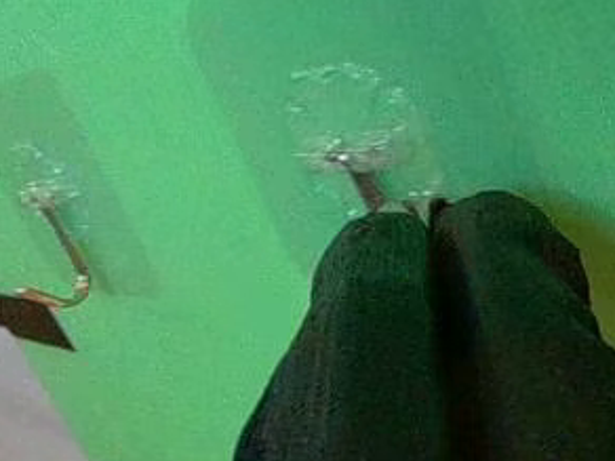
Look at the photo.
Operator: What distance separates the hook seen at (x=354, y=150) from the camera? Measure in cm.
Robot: About 11.7 cm
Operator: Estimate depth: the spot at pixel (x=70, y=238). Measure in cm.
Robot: About 19.6 cm
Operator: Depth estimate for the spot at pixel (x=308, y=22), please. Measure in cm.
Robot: About 10.8 cm
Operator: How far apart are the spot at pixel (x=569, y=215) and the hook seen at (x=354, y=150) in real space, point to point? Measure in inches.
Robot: About 1.2 in
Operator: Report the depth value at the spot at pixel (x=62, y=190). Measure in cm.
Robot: About 18.8 cm
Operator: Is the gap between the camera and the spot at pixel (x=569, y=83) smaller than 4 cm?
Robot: Nope
